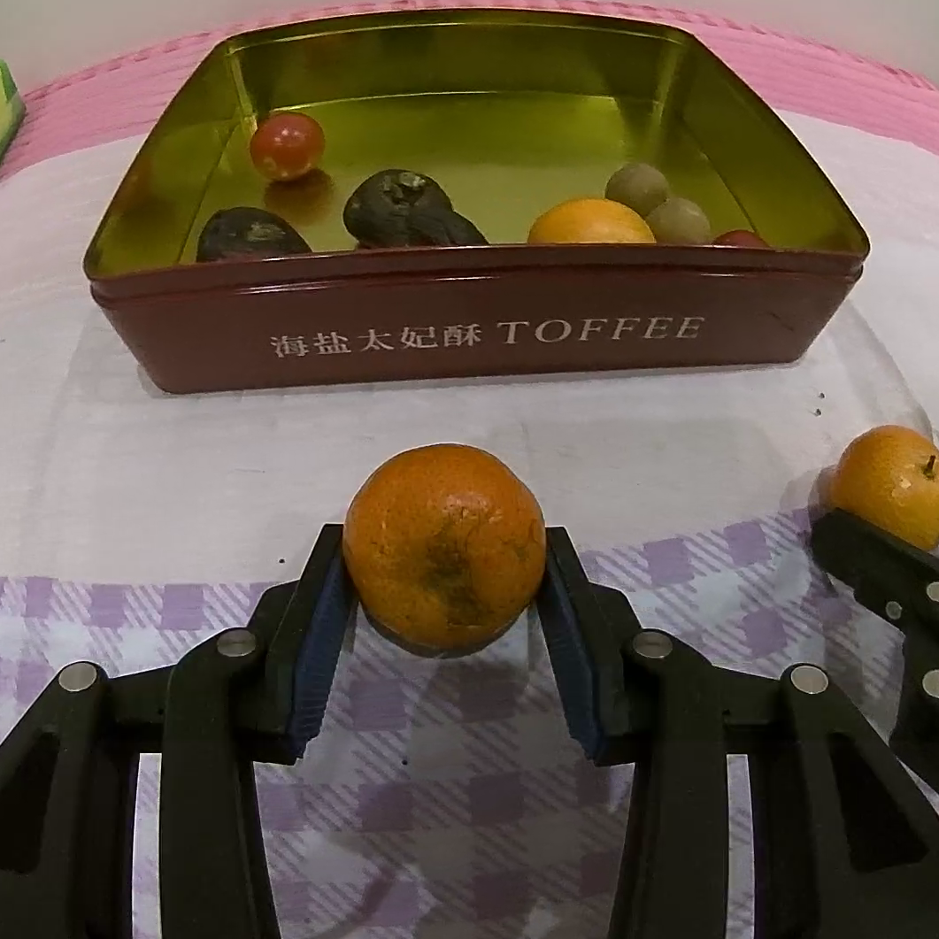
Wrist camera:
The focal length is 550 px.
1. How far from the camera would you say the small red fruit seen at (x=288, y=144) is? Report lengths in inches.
around 8 inches
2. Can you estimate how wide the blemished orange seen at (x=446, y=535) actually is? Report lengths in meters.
around 0.04 meters
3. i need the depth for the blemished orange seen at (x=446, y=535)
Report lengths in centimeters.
around 10 centimeters
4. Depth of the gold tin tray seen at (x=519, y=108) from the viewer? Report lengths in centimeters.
around 25 centimeters
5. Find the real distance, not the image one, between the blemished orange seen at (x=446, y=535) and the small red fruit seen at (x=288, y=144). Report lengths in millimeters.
around 174 millimeters
